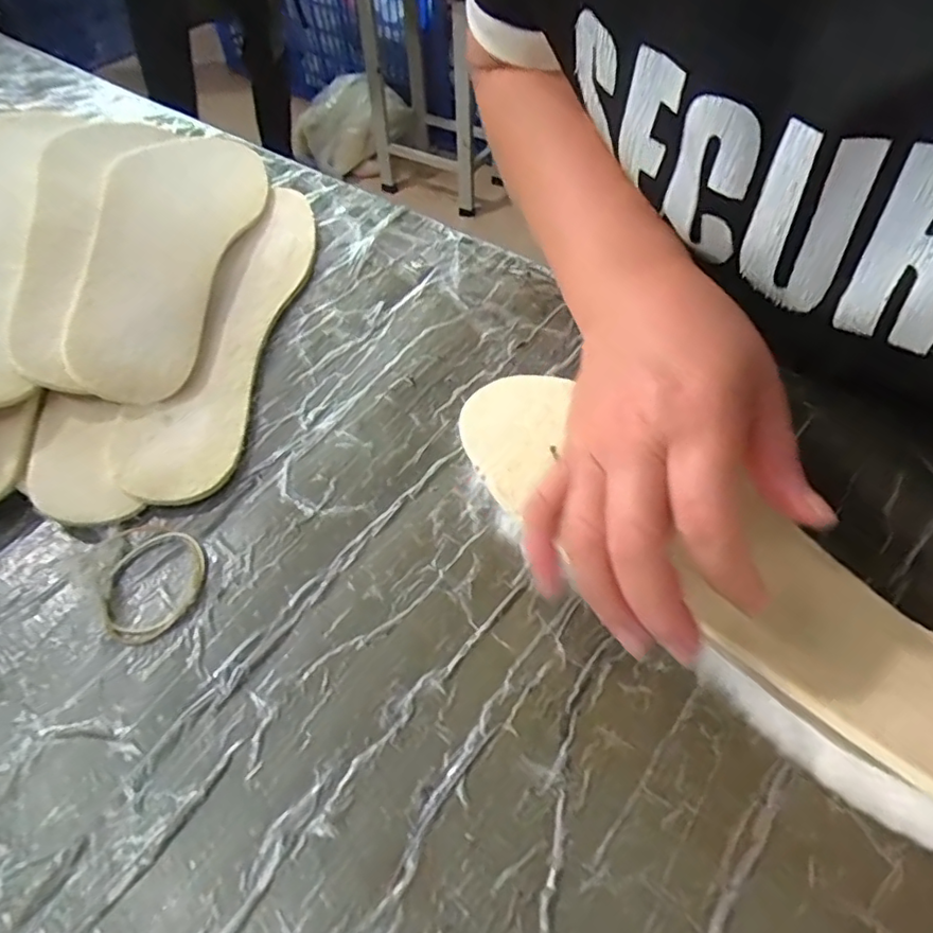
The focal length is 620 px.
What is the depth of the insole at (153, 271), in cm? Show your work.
Opposite edges: (210, 138), (95, 396)
Physical size ≈ 18.5 cm
Size in the image = √((210 − 95)² + (396 − 138)²) = 282 px
Distance = focal length × physical size ÷ size in the image = 620 × 18.5 ÷ 282 = 40.7 cm
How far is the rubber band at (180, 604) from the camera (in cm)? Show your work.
Opposite edges: (198, 541), (107, 632)
Physical size ≈ 6.1 cm
Size in the image = √((198 − 107)² + (632 − 541)²) = 129 px
Distance = focal length × physical size ÷ size in the image = 620 × 6.1 ÷ 129 = 29.3 cm
